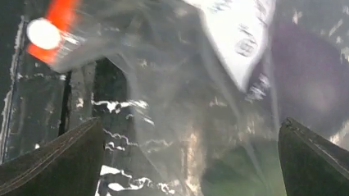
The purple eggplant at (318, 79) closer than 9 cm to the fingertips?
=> No
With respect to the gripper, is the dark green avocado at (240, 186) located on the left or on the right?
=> Right
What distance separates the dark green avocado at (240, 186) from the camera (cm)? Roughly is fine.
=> Around 31 cm
